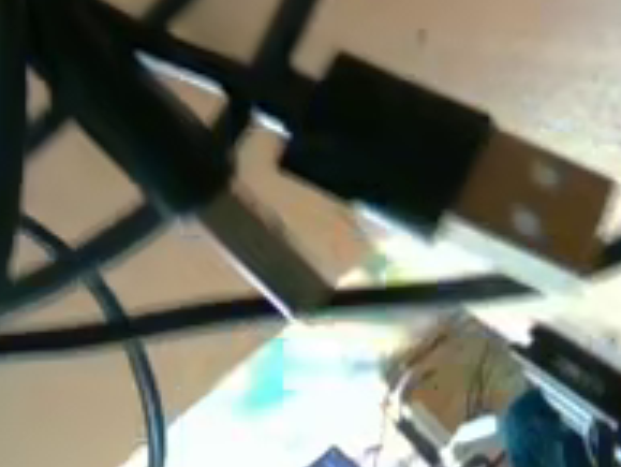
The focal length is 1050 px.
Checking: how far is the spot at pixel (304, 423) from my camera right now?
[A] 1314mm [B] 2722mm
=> [B]
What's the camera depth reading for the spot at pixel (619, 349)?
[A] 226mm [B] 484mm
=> [B]
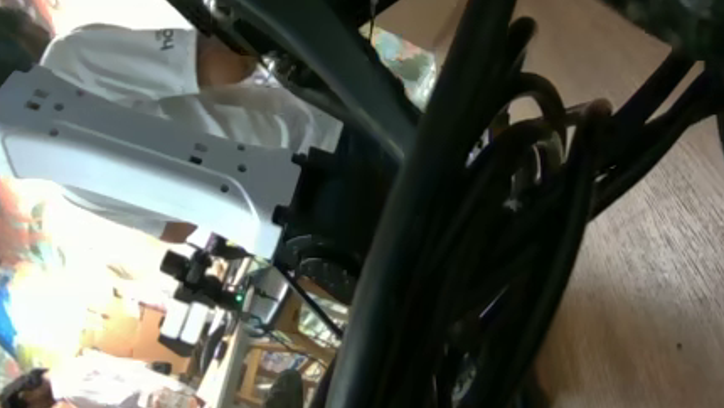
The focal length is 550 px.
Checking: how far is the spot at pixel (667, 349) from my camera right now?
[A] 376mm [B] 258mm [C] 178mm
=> [B]
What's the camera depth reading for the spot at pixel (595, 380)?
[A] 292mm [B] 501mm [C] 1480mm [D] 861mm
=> [A]
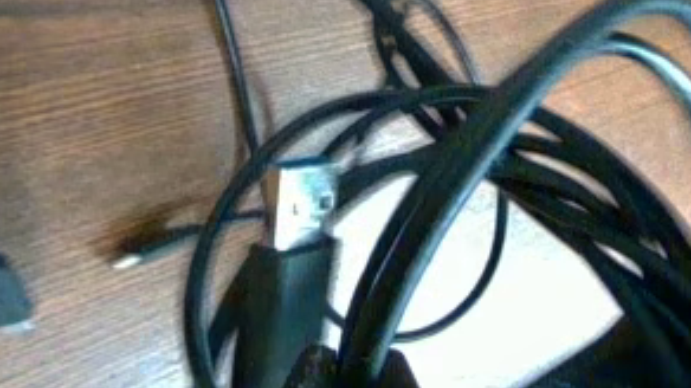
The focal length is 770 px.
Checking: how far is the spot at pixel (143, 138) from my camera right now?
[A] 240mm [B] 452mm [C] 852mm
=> [A]
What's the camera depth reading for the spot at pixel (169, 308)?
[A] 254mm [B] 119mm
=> [A]
